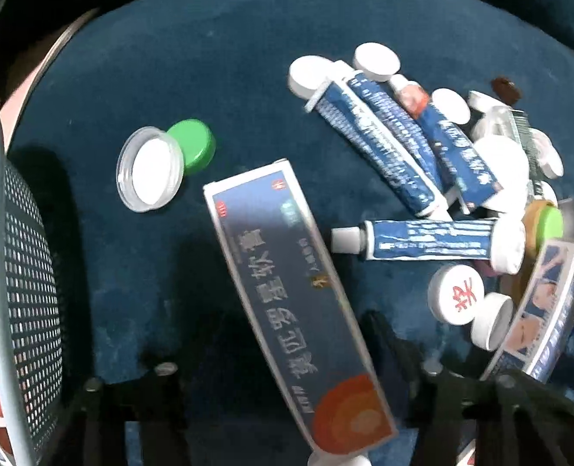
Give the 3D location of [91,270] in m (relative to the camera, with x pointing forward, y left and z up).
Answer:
(0.123, 0.114, -0.020)

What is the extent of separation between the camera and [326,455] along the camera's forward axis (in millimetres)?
80

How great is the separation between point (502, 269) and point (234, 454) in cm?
18.1

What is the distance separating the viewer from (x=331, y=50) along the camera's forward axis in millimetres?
160

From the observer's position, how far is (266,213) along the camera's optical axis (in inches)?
3.93

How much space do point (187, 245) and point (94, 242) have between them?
0.06m

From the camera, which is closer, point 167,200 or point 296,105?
point 167,200

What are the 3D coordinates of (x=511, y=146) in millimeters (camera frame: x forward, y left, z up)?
(109, -130, 54)

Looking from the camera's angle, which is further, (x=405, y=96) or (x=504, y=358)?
(x=405, y=96)

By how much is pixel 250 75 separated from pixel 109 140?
0.335 ft

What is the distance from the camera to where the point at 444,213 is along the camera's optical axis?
0.13 m

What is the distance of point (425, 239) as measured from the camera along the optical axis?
4.56 inches

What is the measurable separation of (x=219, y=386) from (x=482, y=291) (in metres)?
0.15

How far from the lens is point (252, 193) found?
0.10 m

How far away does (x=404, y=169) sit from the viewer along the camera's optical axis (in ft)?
0.42

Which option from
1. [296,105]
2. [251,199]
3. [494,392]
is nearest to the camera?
[494,392]

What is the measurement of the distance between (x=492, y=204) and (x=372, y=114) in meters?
0.08

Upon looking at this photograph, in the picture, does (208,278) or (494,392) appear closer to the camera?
(494,392)

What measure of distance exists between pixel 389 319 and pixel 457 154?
9.8cm

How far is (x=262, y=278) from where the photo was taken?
0.10 metres

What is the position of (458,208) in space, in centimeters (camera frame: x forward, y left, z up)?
(13.1, -9.9, 1.6)

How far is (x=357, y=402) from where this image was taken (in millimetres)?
85

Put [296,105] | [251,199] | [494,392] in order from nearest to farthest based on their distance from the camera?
[494,392], [251,199], [296,105]
